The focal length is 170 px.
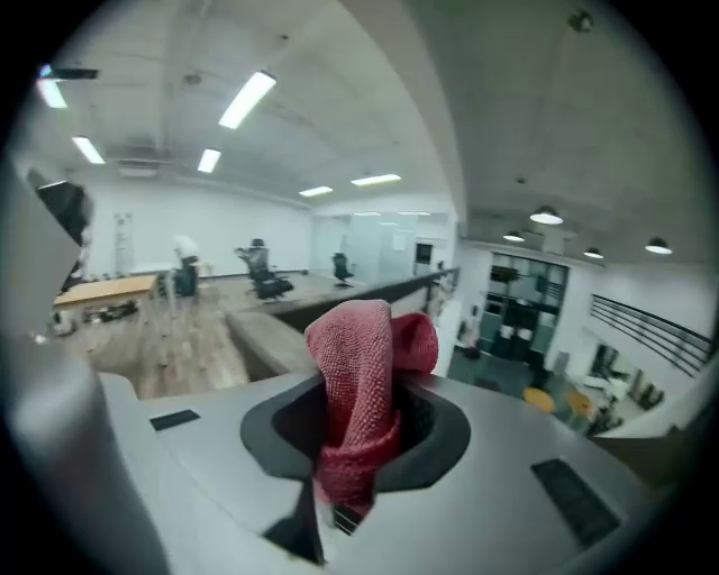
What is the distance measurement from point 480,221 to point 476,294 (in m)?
3.225

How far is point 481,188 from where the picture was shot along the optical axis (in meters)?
3.898

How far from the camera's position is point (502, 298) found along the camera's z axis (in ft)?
20.960

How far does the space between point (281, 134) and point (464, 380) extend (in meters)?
9.391

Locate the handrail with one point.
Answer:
[264,336]

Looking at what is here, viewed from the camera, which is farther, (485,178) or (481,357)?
(481,357)

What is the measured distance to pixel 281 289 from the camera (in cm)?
268.4

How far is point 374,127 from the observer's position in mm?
2779

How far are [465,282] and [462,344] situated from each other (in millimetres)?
2987

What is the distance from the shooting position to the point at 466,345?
7.086m

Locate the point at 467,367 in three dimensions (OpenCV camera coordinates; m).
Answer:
(4.464, 3.419, 5.930)

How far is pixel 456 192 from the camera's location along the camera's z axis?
230.1 centimetres

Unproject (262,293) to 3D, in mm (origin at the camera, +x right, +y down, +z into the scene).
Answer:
(-1661, 143, 2659)

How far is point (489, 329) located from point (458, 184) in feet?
24.940

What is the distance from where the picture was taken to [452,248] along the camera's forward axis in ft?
14.117

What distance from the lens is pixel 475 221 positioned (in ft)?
20.240

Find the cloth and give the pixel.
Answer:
(357, 382)
